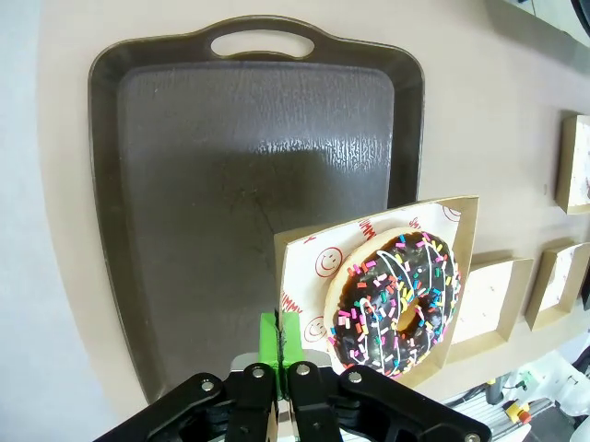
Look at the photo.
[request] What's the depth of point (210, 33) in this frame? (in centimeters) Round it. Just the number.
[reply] 23
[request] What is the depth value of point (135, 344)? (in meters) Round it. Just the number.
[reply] 0.31
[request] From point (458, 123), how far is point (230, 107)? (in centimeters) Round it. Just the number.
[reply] 24
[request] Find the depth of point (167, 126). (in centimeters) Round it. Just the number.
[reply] 26
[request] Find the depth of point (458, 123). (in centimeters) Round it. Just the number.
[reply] 32
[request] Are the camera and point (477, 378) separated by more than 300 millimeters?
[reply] yes
